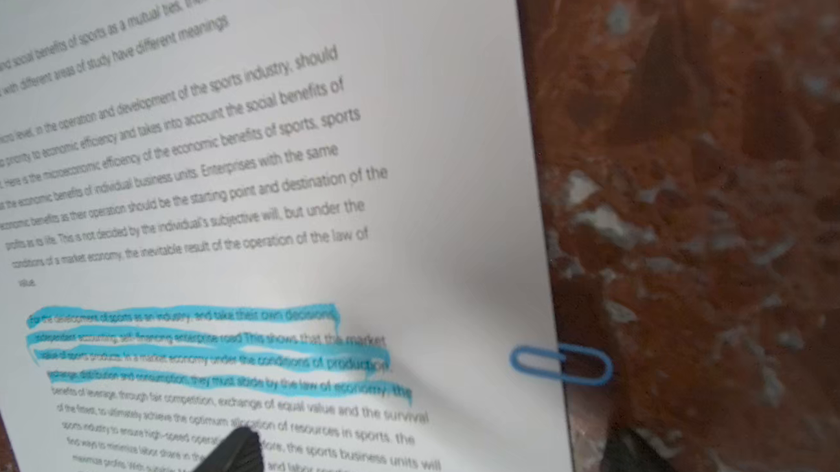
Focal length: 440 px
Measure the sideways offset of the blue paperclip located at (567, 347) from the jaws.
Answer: right: 2.9 centimeters
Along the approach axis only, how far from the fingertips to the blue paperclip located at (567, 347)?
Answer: ~0.9 centimeters
